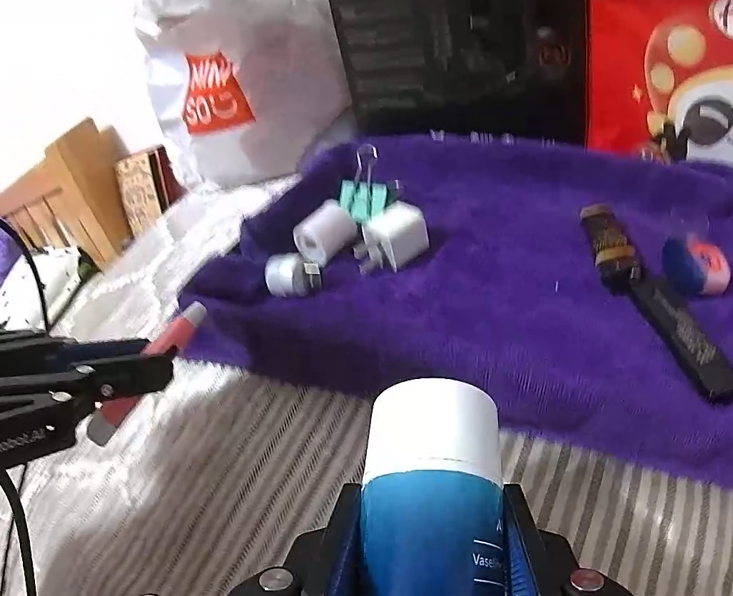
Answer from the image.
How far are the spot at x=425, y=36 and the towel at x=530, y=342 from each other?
~10.5in.
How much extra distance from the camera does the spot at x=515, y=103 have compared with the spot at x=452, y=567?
~9.5in.
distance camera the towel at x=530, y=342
~7.7in.
